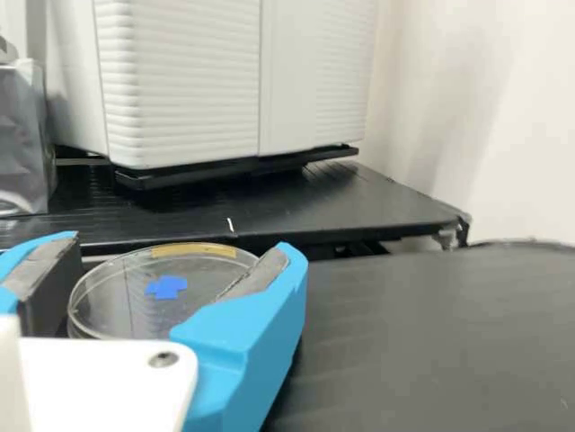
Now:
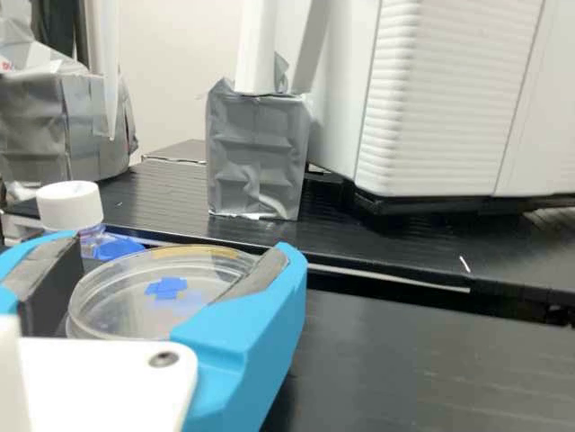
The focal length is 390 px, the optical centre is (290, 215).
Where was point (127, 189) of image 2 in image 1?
out of view
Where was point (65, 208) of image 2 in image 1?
out of view
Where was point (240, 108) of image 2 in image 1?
out of view
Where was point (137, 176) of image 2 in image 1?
out of view
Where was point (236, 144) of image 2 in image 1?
out of view
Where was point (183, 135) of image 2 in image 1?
out of view
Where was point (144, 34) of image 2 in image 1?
out of view
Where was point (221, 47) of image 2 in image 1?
out of view
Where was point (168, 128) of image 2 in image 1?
out of view
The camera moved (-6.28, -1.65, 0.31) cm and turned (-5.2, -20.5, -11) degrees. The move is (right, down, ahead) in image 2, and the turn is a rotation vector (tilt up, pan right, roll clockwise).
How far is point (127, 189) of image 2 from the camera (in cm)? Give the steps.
In image 1: out of view, so can't triangulate
Depth by eye ≈ 41.3 cm
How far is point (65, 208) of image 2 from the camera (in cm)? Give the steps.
In image 1: out of view, so can't triangulate
Depth by eye ≈ 23.6 cm
